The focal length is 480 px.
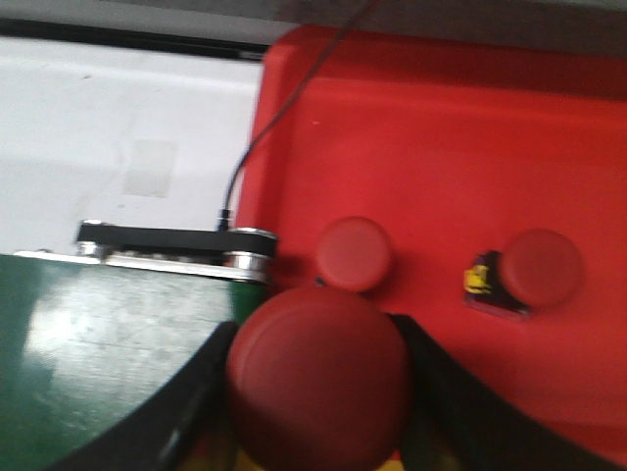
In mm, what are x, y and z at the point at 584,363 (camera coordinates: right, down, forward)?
(161, 82, 286)

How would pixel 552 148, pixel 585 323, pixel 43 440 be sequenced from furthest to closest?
pixel 552 148 → pixel 585 323 → pixel 43 440

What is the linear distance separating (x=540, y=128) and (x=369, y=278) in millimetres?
185

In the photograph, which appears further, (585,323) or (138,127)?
(138,127)

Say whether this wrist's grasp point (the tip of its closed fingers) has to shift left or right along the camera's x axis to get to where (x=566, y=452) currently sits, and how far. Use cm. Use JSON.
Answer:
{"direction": "right", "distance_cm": 3.0}

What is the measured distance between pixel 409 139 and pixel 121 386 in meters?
0.23

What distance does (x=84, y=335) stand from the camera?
230 mm

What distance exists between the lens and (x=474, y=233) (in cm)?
31.0

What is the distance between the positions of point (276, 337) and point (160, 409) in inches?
0.92

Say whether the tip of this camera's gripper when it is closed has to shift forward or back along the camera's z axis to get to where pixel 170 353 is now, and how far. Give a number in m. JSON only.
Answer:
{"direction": "forward", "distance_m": 0.110}

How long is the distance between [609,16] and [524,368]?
197 millimetres

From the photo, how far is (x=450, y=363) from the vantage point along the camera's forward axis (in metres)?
0.09

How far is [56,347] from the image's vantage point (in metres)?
0.23

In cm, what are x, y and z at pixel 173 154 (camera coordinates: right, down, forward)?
(-9.3, -4.7, 33.1)

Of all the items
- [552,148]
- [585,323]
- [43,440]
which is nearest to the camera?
[43,440]

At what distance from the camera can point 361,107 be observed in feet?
1.10

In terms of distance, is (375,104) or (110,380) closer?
(110,380)

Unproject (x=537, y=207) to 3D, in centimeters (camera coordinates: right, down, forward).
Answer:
(14.7, -1.1, 31.4)

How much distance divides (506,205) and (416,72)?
0.11m

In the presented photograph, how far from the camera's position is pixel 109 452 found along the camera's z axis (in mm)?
65

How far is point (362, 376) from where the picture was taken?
0.284ft

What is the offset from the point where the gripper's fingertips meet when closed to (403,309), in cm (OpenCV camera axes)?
(5.4, 2.1, 18.2)

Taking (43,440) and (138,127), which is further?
(138,127)

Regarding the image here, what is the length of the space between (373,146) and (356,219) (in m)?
0.11

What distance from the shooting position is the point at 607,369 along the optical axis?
28.5 cm

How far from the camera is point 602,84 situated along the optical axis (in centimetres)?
31.6

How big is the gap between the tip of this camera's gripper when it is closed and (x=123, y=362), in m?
0.14
